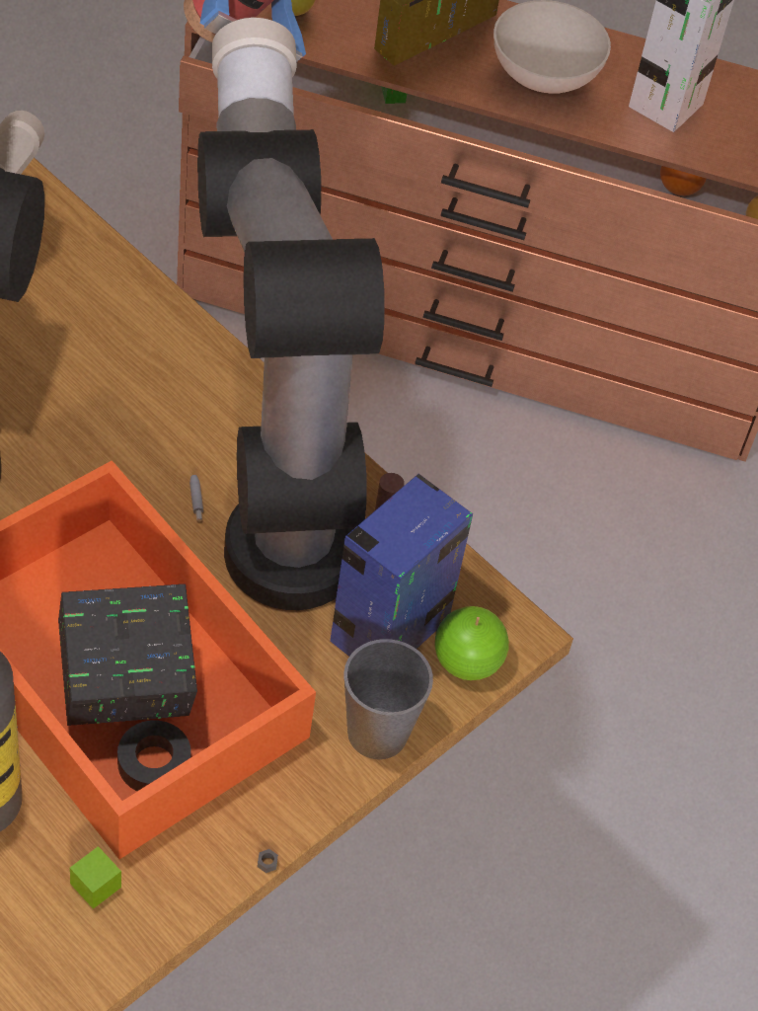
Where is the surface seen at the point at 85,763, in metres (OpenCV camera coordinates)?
(-0.238, 0.209, 1.676)

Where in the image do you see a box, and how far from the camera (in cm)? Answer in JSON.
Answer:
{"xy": [126, 654], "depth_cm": 170.8}

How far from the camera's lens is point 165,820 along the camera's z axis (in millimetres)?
1718

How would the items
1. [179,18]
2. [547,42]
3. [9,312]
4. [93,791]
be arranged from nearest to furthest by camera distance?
[93,791]
[9,312]
[547,42]
[179,18]

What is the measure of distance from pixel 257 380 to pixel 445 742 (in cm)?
43.5

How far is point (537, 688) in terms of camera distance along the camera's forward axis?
273.3 cm

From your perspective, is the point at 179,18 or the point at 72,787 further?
the point at 179,18

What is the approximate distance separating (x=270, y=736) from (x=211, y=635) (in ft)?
0.463

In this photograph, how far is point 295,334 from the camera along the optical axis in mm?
1644

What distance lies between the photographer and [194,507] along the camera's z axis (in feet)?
6.313

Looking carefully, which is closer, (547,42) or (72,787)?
(72,787)

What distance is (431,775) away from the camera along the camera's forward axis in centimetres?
263.8

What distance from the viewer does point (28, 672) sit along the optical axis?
180.6cm

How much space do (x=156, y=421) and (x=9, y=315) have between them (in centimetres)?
19.7

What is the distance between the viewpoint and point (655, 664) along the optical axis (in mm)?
2775

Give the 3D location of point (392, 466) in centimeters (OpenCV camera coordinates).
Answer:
(1.9, -5.5, 293.3)

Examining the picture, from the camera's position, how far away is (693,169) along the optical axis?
8.588 ft

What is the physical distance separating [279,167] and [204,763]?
53.3 centimetres
